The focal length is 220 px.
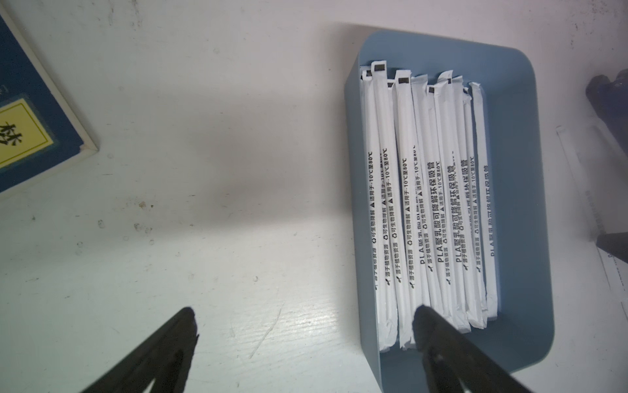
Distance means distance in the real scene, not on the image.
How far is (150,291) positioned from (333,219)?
14.9 centimetres

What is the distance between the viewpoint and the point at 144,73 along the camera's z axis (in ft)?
0.533

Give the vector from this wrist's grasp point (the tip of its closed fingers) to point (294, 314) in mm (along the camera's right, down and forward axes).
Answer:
(-14, 45, 90)

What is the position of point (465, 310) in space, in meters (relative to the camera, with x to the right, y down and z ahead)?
(0.156, 0.110, 0.222)

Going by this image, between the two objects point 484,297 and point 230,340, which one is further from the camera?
point 484,297

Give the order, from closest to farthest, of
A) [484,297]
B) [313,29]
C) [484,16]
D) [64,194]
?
[64,194]
[313,29]
[484,297]
[484,16]

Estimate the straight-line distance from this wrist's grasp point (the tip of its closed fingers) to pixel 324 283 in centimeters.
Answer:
10.1

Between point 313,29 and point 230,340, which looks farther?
point 313,29

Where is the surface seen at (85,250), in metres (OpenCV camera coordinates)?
(-0.154, 0.036, 0.150)

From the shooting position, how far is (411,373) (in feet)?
0.605

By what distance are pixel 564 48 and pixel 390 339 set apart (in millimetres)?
405

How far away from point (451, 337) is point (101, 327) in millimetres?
211

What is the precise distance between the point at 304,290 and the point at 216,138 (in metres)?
0.138

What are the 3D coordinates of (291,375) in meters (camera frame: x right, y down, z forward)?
(-0.017, 0.142, 0.184)

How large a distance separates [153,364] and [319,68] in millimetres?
209

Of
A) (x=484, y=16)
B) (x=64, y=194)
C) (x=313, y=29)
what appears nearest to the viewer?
(x=64, y=194)

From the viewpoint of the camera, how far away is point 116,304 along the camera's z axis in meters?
0.154

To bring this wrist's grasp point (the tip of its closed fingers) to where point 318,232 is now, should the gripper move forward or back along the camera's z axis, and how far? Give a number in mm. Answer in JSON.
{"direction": "forward", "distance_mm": 98}

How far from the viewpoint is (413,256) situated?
0.208 m

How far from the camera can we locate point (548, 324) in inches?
8.12

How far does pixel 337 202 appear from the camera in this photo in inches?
7.83

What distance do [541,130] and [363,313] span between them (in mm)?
304

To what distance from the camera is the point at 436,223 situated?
217mm

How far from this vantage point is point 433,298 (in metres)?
0.211

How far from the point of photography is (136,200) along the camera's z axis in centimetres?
15.9

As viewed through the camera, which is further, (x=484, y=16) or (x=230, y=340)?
(x=484, y=16)

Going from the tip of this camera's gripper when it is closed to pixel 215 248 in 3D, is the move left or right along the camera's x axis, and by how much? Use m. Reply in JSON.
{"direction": "left", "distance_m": 0.075}
